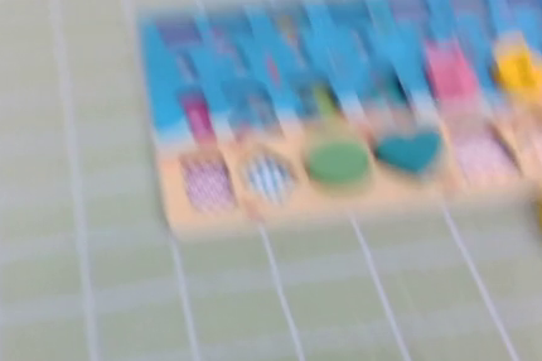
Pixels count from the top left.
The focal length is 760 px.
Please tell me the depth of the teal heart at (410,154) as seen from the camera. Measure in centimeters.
~40.7 cm
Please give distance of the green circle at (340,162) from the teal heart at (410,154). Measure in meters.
~0.036 m
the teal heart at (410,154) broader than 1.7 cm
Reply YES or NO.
YES
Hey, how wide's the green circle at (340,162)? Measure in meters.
~0.033 m
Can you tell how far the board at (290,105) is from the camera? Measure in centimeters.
~44.3 cm
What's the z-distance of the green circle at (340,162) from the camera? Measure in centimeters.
~40.8 cm
